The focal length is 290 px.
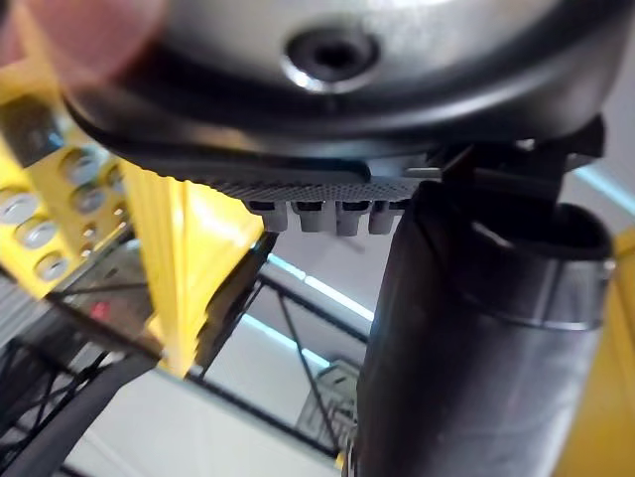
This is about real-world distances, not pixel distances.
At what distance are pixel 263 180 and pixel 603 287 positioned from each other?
0.210 feet

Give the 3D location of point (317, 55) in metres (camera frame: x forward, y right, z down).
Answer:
(0.041, -0.002, -0.028)

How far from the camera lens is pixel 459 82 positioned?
42 millimetres

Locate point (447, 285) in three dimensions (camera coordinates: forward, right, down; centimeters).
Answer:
(4.8, 1.9, 0.5)

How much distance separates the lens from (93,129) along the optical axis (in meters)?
0.054

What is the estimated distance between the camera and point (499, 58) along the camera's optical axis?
40 mm

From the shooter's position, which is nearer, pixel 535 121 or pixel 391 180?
pixel 535 121

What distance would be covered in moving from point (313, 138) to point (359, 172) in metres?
0.015

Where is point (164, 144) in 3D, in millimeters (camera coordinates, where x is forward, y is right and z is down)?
(54, -31, -20)

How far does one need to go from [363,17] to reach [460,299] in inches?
1.66

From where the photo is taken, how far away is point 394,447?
6.1cm

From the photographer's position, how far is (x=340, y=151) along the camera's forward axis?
0.053m

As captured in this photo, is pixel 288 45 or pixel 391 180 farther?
pixel 391 180

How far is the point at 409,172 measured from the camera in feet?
0.205

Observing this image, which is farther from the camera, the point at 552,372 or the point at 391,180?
the point at 391,180

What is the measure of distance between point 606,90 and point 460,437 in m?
0.062

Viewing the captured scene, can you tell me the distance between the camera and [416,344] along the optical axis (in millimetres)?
54

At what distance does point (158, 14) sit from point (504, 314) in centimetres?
6.4

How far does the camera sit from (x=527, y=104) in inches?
1.74

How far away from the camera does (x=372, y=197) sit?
0.273ft

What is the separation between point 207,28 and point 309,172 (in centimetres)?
2.8
